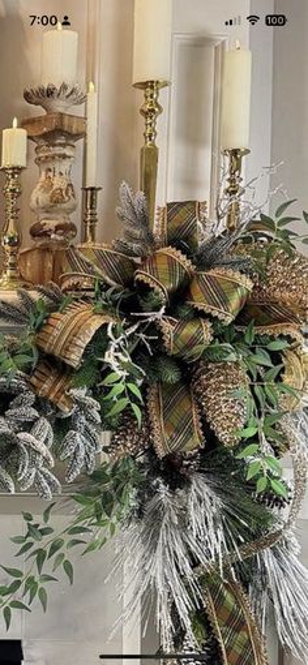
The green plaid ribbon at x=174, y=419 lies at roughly 247 centimetres from the camera.
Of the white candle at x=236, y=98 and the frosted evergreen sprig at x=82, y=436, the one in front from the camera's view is the frosted evergreen sprig.
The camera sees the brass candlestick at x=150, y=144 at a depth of 285 centimetres.
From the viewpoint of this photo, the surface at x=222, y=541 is 258 centimetres away.
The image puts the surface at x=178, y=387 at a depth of 251 centimetres.
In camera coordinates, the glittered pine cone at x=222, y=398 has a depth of 245 centimetres.
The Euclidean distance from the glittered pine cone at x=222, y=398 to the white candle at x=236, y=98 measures 75 centimetres.
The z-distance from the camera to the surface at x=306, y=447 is 262 centimetres.
